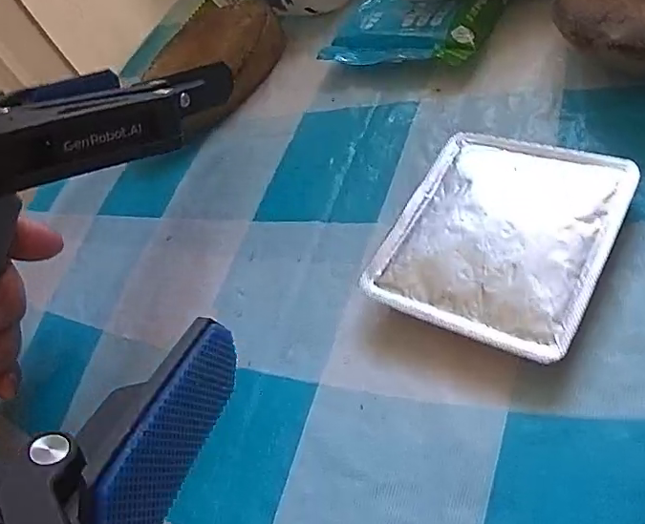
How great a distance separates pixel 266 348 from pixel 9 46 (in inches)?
30.50

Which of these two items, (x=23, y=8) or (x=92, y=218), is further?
(x=23, y=8)

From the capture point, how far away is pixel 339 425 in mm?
159

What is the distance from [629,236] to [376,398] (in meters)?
0.082

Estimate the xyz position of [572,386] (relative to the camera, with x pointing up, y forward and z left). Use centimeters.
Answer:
(-3.2, 13.1, -5.8)

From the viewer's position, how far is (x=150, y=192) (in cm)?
27.5

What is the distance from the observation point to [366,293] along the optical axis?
166mm

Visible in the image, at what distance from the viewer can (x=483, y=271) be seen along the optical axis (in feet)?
0.492

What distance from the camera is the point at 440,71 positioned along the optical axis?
220 mm

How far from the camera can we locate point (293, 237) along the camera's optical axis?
209mm

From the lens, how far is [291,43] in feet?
0.959

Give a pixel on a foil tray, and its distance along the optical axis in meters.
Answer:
(505, 256), 0.149 meters

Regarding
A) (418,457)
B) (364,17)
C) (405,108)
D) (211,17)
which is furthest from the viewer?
(211,17)

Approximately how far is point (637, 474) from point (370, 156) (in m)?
0.143

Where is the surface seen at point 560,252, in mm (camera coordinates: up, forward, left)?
(2, 142, -60)

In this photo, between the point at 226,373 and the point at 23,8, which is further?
the point at 23,8

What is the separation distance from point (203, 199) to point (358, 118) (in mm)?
76

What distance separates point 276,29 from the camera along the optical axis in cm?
28.1
